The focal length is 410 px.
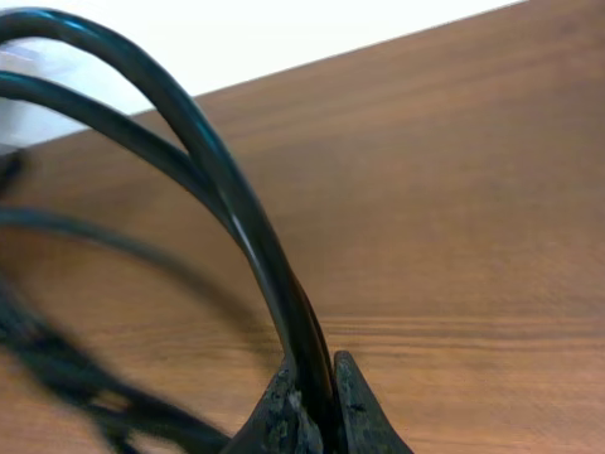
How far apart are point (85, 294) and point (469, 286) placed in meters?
0.51

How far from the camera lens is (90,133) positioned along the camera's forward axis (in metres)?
0.79

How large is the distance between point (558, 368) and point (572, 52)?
1.115 feet

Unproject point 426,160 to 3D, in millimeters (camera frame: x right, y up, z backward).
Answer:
(139, 74, -449)

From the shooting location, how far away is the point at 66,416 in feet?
1.67

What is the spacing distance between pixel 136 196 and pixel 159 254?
129mm

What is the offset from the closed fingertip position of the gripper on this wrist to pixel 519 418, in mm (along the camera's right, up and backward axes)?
(166, -116, -217)

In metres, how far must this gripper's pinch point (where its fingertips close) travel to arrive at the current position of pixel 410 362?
0.30

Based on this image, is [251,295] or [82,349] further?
[82,349]

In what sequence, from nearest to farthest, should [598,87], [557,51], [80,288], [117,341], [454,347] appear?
[454,347]
[598,87]
[557,51]
[117,341]
[80,288]

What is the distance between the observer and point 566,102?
0.41m

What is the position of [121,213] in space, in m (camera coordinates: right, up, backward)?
(-0.273, 0.020, -0.636)

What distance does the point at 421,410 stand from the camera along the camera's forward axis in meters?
0.34

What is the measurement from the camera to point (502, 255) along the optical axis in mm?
371

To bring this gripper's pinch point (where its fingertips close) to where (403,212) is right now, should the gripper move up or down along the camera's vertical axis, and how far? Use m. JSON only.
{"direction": "up", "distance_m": 0.050}

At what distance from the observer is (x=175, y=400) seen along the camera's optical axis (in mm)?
452

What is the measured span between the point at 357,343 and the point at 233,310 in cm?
15.3

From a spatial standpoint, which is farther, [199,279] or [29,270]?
[29,270]

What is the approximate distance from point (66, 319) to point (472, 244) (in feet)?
1.77

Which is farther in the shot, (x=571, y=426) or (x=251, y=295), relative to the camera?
(x=251, y=295)

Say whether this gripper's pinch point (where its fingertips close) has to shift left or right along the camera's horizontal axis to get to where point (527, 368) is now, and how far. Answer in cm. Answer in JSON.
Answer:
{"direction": "right", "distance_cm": 17.9}

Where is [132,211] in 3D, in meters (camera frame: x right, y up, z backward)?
(-0.254, 0.024, -0.629)

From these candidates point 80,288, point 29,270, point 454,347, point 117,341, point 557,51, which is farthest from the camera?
point 29,270

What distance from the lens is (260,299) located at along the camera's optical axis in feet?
1.52

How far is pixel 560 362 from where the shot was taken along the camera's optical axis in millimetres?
315

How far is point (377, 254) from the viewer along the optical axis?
0.43m

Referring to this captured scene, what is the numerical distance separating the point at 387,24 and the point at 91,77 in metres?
0.48
